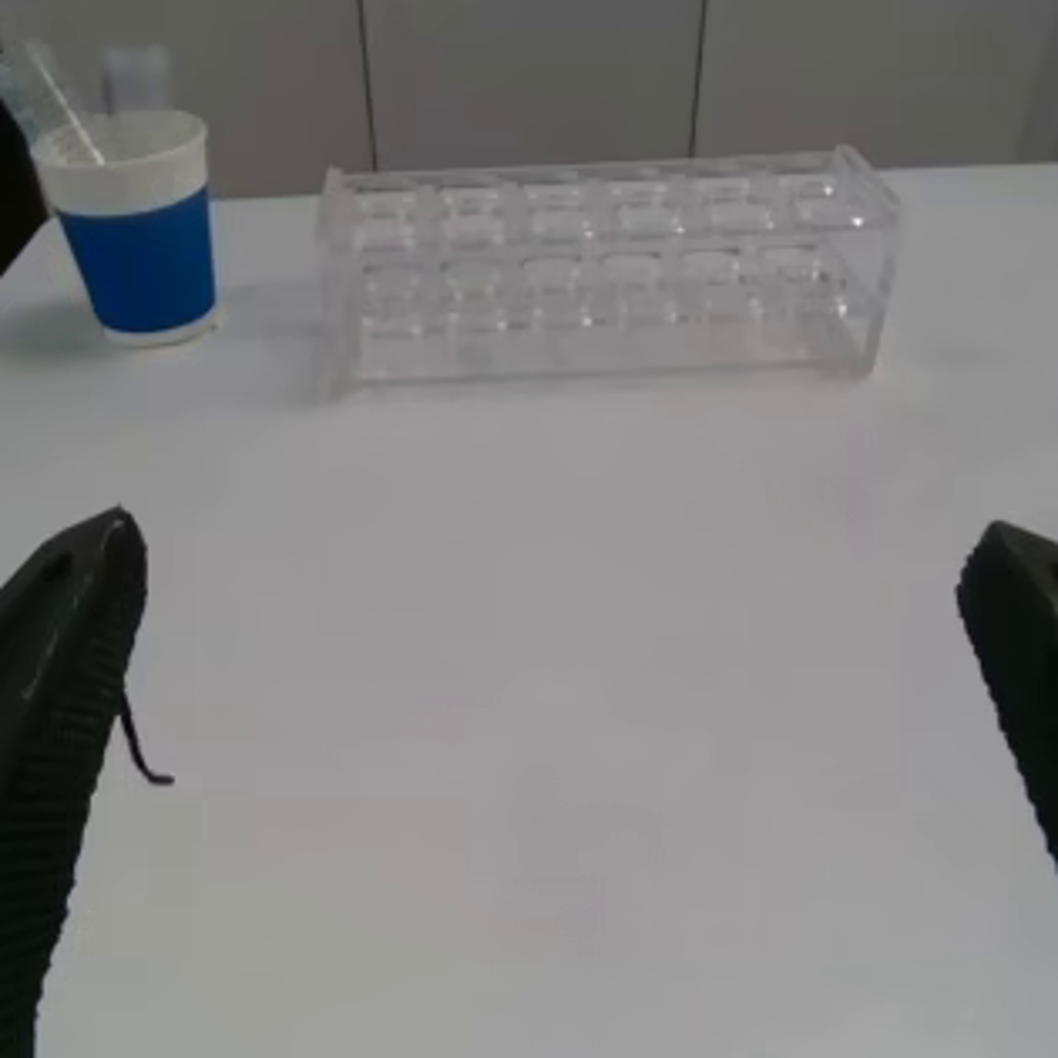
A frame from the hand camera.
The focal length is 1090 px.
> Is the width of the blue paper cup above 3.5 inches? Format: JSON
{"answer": false}
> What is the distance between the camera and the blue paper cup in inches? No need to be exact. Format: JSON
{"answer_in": 19}
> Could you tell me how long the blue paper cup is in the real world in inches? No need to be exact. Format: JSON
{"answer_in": 4}
